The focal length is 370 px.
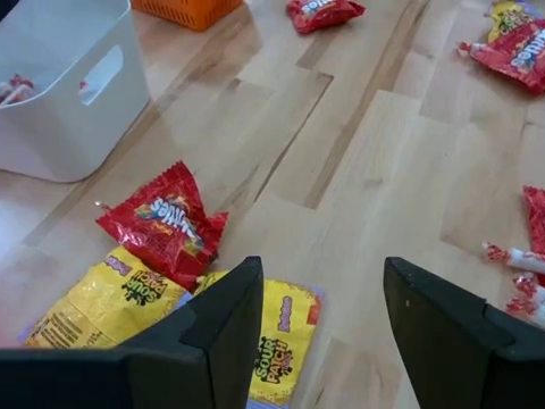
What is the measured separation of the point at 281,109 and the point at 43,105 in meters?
0.18

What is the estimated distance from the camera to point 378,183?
0.918 ft

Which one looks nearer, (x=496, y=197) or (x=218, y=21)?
(x=496, y=197)

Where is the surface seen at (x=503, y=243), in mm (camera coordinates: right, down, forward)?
(160, 27, 245)

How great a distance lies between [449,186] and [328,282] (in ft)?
0.41

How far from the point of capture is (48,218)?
0.27 meters

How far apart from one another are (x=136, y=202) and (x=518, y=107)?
337mm

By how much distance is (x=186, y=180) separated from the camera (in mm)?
267

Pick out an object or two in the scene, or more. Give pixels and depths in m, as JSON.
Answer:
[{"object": "yellow packet", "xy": [277, 340], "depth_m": 0.207}, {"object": "red packet", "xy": [165, 222], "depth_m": 0.246}, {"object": "counter", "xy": [379, 159], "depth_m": 0.294}]

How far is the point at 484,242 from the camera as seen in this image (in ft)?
0.81

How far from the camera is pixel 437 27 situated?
15.96 inches

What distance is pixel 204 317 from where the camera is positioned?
6.9 centimetres

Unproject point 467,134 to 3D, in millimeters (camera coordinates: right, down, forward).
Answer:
(167, -60, 307)

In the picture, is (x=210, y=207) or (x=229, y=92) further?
(x=229, y=92)

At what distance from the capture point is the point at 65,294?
227 mm

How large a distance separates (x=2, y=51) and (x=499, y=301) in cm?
46.5

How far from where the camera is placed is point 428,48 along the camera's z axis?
1.254ft

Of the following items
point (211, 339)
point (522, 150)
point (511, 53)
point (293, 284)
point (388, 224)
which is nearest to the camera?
point (211, 339)
